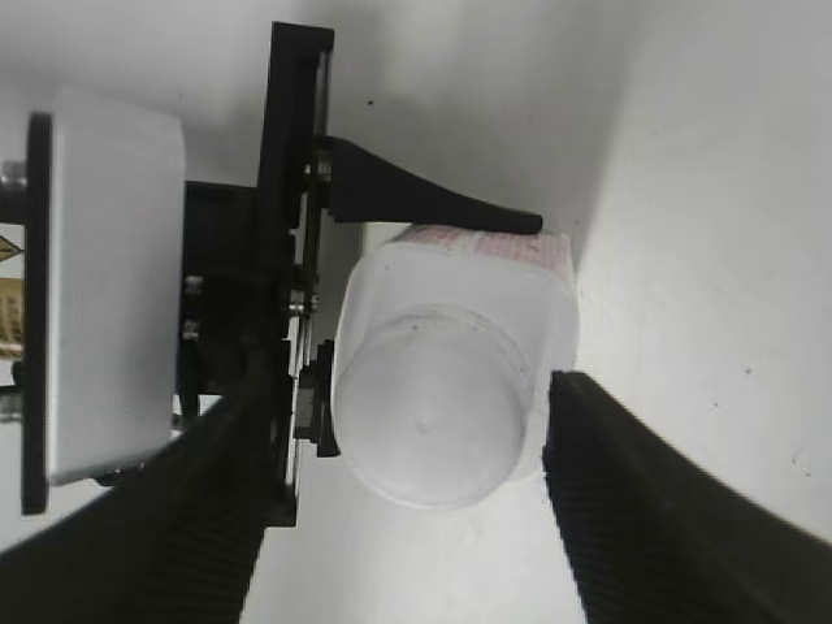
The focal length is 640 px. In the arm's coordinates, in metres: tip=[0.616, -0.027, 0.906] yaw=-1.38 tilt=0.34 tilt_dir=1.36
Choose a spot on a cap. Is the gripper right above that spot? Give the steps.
Cap: pixel (436, 404)
Going straight down, the gripper lands at: (413, 421)
Error right in the picture: about 0.004 m
Error up in the picture: about 0.004 m
Picture right, in the arm's axes = (cos(yaw), sin(yaw)) = (cos(-1.38), sin(-1.38)) = (0.190, -0.982)
Picture up, in the arm's axes = (-sin(yaw), cos(yaw)) = (0.982, 0.190)
Move = error right * picture right + error up * picture up = 0.004 * (0.190, -0.982) + 0.004 * (0.982, 0.190) = (0.005, -0.003) m
Target = tip + move = (0.616, -0.027) + (0.005, -0.003) = (0.621, -0.030) m
Distance to move = sqrt(0.005^2 + (-0.003)^2) = 0.006 m
Lined up (within 0.02 m)? 0.006 < 0.02, so yes
